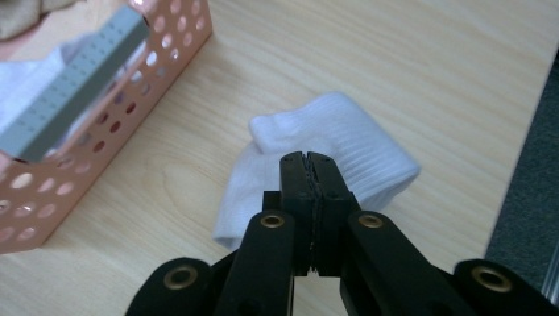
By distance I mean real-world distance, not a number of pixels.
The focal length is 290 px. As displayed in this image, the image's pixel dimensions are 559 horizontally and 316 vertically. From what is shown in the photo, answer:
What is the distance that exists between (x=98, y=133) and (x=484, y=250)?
0.254 metres

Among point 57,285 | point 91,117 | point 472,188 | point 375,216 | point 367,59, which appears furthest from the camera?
point 367,59

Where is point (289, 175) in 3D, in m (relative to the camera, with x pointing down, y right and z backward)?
(0.006, 0.003, -0.095)

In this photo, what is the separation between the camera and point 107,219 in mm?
184

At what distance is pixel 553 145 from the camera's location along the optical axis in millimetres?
907

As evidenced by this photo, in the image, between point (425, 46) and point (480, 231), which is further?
point (425, 46)

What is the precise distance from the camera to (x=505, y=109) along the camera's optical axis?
0.216m

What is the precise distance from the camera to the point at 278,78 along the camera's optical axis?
0.703ft

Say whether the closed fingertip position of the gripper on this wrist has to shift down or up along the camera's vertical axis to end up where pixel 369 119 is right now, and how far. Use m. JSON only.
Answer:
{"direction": "up", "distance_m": 0.030}

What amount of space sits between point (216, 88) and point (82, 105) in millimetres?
100

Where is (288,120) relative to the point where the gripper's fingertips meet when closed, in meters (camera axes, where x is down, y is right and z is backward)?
(-0.030, -0.003, -0.066)

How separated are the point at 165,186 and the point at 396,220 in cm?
15.6

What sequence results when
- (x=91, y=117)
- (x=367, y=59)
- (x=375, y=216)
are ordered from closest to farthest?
(x=375, y=216) < (x=91, y=117) < (x=367, y=59)

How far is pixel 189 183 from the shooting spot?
0.192 metres

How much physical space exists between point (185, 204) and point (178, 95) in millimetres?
79

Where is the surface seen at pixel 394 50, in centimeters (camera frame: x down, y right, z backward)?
(-8.4, 9.1, -22.4)

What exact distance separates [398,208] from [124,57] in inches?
7.21

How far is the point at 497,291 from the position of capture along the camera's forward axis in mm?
54

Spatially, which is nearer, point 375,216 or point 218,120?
point 375,216

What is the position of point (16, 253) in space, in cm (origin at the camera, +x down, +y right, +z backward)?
(6.0, -16.3, -17.7)

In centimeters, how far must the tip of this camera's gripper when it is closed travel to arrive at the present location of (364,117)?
8.2

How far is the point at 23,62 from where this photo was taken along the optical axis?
0.621 feet

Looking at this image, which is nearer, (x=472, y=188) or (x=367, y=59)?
(x=472, y=188)

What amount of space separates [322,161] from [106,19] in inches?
7.96

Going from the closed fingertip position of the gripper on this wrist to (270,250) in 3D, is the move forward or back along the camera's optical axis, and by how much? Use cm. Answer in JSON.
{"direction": "back", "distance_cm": 5.0}

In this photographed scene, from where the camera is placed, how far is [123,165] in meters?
0.193

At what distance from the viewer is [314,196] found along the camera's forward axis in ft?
0.274
